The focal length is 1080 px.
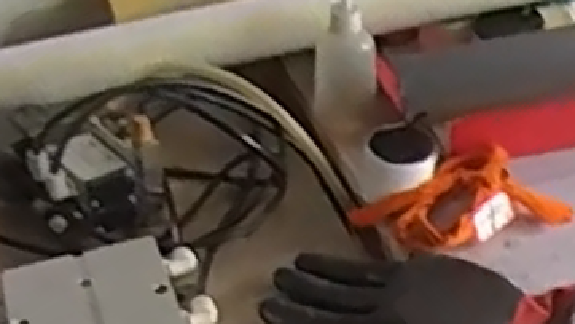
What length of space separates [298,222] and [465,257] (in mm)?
135

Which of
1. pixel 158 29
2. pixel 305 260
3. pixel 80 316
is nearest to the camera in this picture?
pixel 80 316

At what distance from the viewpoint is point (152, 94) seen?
0.779m

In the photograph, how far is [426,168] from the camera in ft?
2.523

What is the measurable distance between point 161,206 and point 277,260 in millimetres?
102

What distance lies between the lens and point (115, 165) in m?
0.786

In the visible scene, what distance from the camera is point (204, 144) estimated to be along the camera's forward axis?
34.37 inches

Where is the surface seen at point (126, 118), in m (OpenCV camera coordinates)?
(-0.113, -0.030, 0.792)

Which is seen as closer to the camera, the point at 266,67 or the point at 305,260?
the point at 305,260

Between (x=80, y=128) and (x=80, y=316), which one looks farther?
(x=80, y=128)

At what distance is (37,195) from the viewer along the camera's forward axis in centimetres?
83.2

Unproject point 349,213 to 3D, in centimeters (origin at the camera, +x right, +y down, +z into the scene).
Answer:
(4.5, 3.7, 78.3)

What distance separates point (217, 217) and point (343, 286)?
14.7cm

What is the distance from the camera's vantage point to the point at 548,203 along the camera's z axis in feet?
2.513

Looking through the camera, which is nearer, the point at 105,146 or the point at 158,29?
the point at 105,146

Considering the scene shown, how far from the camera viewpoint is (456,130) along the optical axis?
815 millimetres

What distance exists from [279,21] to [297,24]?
1.4 cm

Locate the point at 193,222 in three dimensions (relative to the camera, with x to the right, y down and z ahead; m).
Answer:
(-0.070, 0.046, 0.828)

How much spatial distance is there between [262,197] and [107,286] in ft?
0.505

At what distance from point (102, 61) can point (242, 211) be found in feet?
0.601

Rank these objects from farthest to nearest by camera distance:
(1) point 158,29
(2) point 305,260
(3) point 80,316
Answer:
(1) point 158,29
(2) point 305,260
(3) point 80,316

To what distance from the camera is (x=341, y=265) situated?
736 mm

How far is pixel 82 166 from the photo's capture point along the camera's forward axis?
78.1cm
